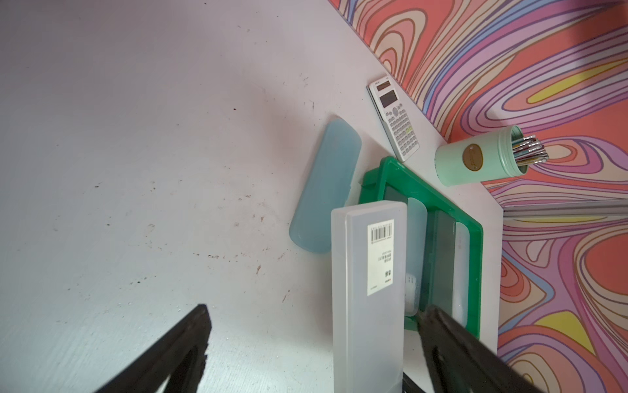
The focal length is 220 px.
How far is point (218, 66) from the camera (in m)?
0.299
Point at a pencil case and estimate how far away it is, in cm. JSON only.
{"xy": [354, 322], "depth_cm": 18.9}
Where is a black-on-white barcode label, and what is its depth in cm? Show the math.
Position in the image: (381, 254)
Endpoints: (380, 289), (381, 222)
Span in the image = √((381 − 380)² + (289 − 222)²) = 67 px
Actual span ≈ 6.0 cm
Distance = focal length × actual span ÷ span in the image = 220 × 6.0 ÷ 67 = 19.7 cm
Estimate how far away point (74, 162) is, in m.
0.212
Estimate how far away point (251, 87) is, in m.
0.320
